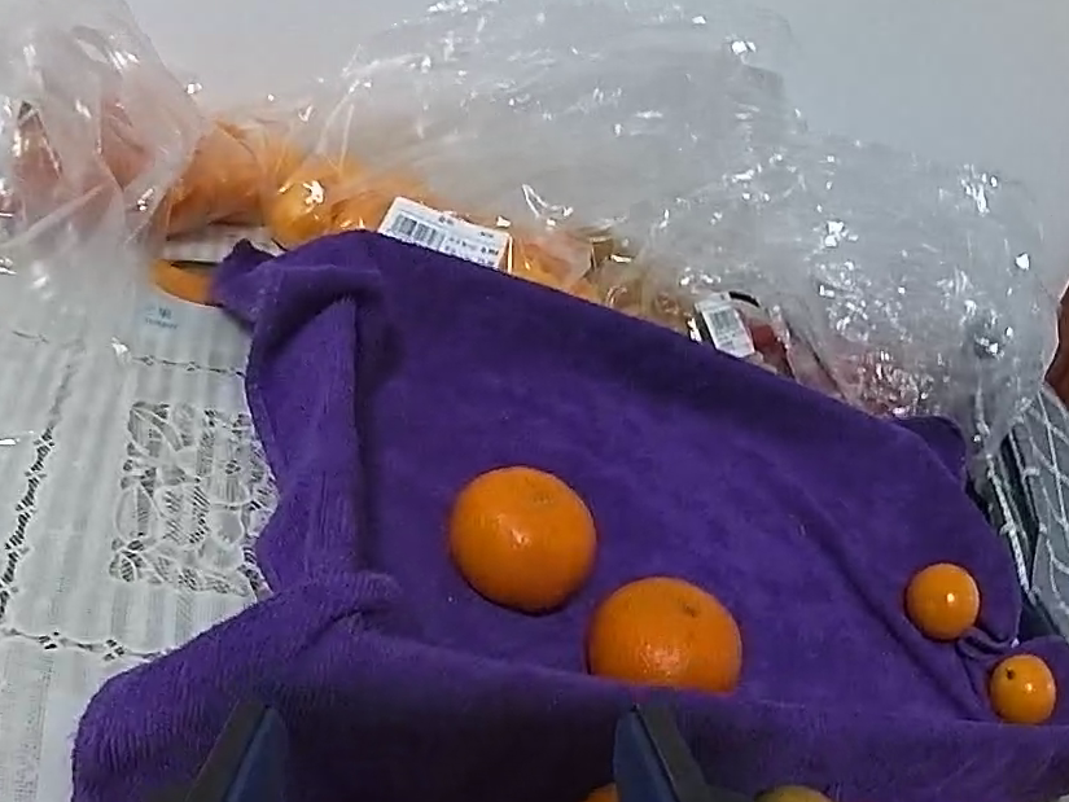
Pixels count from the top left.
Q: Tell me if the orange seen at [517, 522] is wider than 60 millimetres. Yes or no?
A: no
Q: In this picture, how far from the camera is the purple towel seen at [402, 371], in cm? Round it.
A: The depth is 29 centimetres.
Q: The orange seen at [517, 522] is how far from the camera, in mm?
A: Depth: 207 millimetres.
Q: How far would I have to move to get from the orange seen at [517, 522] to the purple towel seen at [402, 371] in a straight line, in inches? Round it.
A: Somewhere around 4 inches.
